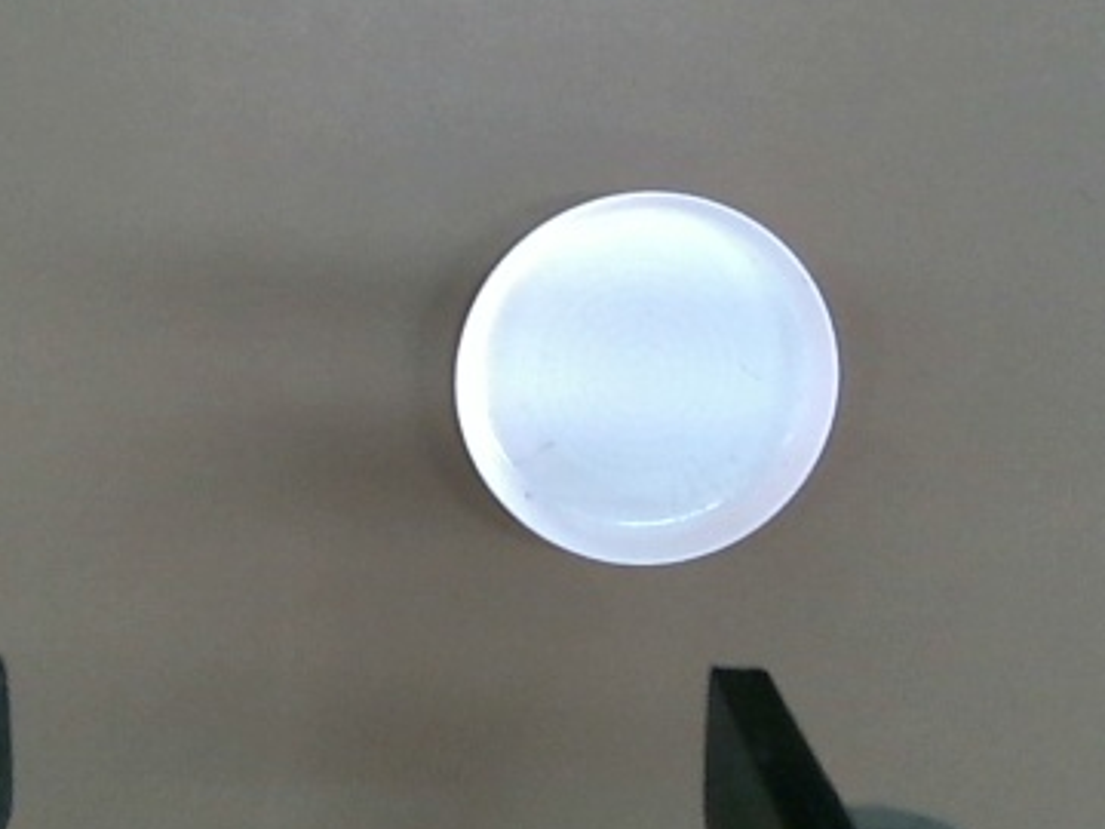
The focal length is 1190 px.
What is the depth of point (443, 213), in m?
0.583
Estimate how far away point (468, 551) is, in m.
0.607
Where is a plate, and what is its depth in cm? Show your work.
Position in the image: (646, 379)
Endpoints: (455, 377), (836, 377)
Span in the image = 836 − 455 = 381 px
Actual span ≈ 18.5 cm
Depth = focal length × actual span ÷ span in the image = 1190 × 18.5 ÷ 381 = 57.8 cm
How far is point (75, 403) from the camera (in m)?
0.597
